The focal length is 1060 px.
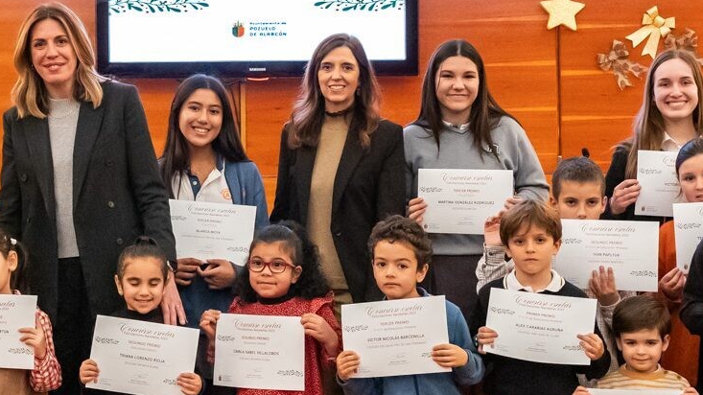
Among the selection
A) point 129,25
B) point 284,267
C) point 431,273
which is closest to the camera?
point 284,267

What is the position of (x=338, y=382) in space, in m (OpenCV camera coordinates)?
(-0.04, 0.60, 3.45)

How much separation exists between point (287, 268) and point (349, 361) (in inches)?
12.9

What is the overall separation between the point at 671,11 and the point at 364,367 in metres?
3.89

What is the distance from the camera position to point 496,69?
6.07 metres

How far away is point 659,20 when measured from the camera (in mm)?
6114

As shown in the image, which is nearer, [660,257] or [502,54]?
[660,257]

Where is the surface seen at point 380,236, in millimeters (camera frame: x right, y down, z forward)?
(79, 113, 3066)

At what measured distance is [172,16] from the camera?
19.0 ft

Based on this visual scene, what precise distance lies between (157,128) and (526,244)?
3.27 m

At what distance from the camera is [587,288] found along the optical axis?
3367mm

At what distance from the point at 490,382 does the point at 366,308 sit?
47 centimetres

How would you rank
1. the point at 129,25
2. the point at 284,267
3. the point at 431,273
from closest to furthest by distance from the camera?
the point at 284,267, the point at 431,273, the point at 129,25

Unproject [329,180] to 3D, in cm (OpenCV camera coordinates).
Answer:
(-8, -5, 352)

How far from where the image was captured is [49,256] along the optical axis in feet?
10.4

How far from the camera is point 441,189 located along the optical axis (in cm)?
351

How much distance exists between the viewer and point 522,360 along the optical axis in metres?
3.11

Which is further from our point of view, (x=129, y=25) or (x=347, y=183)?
(x=129, y=25)

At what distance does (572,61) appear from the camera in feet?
20.0

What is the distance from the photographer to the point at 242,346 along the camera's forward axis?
118 inches

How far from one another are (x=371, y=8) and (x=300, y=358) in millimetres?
3271

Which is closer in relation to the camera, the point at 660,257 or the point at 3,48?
the point at 660,257

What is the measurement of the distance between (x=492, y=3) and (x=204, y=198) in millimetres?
3028
